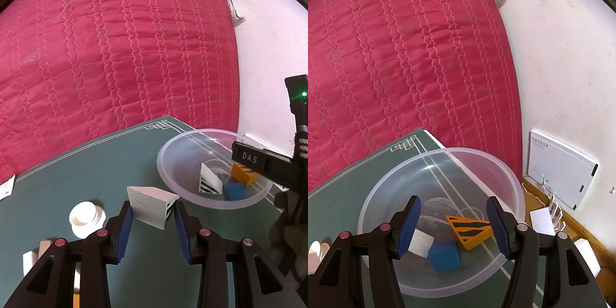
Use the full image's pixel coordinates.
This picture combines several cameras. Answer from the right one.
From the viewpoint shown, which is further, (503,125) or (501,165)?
(503,125)

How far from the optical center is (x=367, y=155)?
1.348 ft

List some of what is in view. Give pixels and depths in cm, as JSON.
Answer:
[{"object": "white wedge", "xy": [423, 241], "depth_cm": 14.4}, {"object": "blue cube", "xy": [445, 257], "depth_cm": 12.4}, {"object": "mat", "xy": [341, 187], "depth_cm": 28.8}, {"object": "orange block", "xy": [471, 231], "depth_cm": 12.9}]

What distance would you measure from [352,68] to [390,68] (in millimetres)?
121

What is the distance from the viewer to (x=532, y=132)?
71.1 cm

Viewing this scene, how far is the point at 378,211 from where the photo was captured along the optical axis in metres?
0.187

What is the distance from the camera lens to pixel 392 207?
207 mm

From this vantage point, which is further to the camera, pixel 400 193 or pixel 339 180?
pixel 339 180

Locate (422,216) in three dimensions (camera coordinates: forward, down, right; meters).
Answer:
(0.188, 0.088, -0.056)

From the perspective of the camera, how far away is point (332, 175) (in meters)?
0.356

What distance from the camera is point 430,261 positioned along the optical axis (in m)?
0.132

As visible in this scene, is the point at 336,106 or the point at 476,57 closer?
the point at 336,106

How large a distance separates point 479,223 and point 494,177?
0.085m

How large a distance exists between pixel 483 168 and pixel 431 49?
0.419 m

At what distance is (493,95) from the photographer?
56.7 cm

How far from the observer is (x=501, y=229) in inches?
2.98

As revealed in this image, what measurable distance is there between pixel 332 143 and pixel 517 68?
818 mm

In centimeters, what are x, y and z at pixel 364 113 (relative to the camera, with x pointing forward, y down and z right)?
(36.4, -13.0, -29.6)
